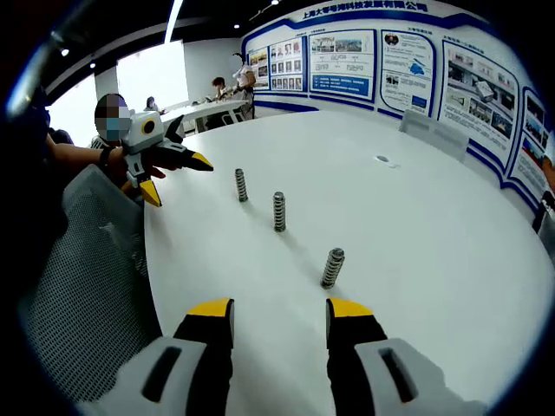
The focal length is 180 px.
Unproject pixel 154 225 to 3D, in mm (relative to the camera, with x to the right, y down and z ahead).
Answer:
(-223, 21, 269)

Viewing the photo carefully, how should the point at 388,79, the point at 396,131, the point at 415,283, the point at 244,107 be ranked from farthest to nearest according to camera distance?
the point at 244,107 → the point at 388,79 → the point at 396,131 → the point at 415,283

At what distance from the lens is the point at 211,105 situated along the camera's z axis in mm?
2057

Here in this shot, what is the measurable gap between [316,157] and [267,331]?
1.331ft

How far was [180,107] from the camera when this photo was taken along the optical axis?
10.752 feet

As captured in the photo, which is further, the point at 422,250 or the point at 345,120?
the point at 345,120

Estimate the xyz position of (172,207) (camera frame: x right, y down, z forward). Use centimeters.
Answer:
(-20.7, -1.3, 30.6)

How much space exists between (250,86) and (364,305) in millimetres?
2738

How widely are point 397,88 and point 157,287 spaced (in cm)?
238.4

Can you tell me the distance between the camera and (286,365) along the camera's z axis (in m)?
0.12

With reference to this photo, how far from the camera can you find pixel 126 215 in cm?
26.0

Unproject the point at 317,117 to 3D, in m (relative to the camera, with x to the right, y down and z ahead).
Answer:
(0.198, -0.518, 0.871)

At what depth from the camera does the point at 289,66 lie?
8.042 feet

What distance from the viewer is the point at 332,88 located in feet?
6.84

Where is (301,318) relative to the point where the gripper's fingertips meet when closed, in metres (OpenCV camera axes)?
(0.016, 0.042, 0.036)

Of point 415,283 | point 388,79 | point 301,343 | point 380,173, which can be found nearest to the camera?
point 301,343

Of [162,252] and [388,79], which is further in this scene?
[388,79]

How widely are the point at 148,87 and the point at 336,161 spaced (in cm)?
455.5

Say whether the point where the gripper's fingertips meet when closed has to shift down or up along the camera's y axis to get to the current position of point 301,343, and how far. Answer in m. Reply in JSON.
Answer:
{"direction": "down", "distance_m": 0.060}

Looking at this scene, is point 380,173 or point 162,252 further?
point 380,173

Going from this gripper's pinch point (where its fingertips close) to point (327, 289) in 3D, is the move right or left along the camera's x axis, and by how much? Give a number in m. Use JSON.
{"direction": "right", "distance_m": 0.047}

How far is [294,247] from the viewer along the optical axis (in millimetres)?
232

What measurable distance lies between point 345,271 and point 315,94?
9.703 ft

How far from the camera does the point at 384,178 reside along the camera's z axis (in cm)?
37.0

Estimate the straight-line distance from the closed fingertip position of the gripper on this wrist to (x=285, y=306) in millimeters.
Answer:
58

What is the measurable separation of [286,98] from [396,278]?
3542 mm

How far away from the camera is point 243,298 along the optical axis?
17.9 centimetres
